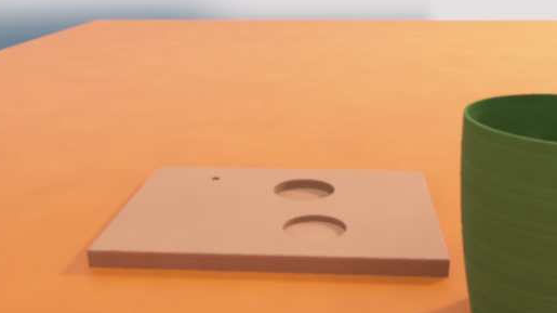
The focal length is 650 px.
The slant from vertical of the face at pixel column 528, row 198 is 3°.
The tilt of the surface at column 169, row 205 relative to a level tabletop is 0°.
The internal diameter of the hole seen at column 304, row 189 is 4.1 cm.
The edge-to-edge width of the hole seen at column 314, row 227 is 3.7 cm.
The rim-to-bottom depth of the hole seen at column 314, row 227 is 0.4 cm.
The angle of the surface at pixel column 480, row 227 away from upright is 7°.
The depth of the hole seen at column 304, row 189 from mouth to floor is 0.7 cm.
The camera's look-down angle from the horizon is 17°.
